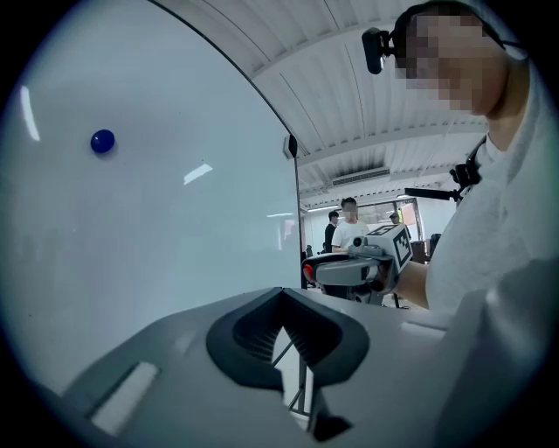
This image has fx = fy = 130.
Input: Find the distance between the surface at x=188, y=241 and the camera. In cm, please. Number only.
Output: 15.8
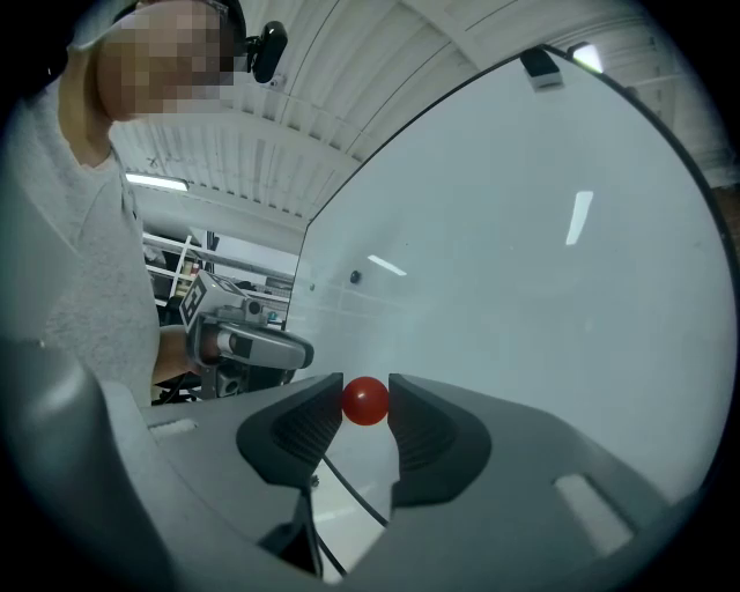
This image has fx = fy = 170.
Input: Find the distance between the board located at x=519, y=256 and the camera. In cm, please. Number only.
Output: 14.0
